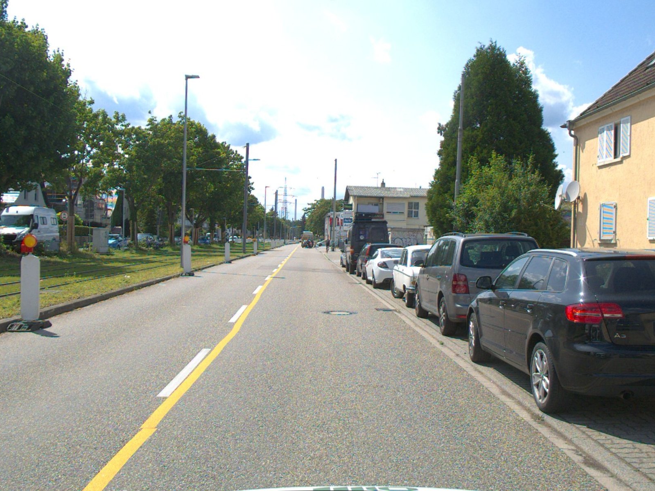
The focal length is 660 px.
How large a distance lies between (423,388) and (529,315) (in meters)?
1.32

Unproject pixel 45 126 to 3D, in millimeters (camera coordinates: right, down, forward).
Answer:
(-13179, -5301, 30920)

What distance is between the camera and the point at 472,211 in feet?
120

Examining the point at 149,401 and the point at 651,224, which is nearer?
the point at 149,401

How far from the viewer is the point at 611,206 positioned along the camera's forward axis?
24.4 meters

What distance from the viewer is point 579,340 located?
17.9 ft

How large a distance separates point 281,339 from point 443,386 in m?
3.85

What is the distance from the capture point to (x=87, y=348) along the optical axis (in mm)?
9359

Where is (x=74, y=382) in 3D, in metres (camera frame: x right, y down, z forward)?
(-2.74, 1.41, 7.17)

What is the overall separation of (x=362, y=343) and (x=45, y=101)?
84.3 feet

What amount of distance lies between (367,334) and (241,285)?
11.1m

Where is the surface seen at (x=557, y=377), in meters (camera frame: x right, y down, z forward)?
(2.01, 1.10, 5.76)

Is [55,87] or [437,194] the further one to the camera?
[437,194]

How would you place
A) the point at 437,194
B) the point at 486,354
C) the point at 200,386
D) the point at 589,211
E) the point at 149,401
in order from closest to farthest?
the point at 149,401
the point at 200,386
the point at 486,354
the point at 589,211
the point at 437,194

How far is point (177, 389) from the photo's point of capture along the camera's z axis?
6805 mm

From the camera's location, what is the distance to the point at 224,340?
10.2 metres

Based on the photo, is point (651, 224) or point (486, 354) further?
point (651, 224)

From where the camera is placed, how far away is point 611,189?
2473 cm

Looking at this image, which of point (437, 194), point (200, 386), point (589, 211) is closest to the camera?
point (200, 386)

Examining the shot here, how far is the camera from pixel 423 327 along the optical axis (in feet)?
40.0

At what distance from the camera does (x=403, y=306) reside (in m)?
16.0

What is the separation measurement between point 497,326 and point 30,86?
2785 centimetres

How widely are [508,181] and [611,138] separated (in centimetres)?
664
